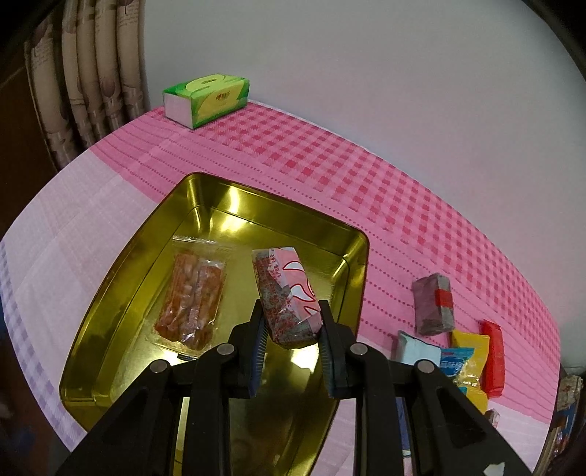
Question: Which of the green tissue box @ 194,103 or the red packet @ 288,298 would a compact lightbox more easily hold for photographing? Answer in JSON.
Answer: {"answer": "the red packet"}

Question: If you resized a life-size image of the red packet @ 288,298 to match the actual dimensions of the green tissue box @ 194,103, would you be shrinking it? Answer in JSON.
Answer: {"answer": "no"}

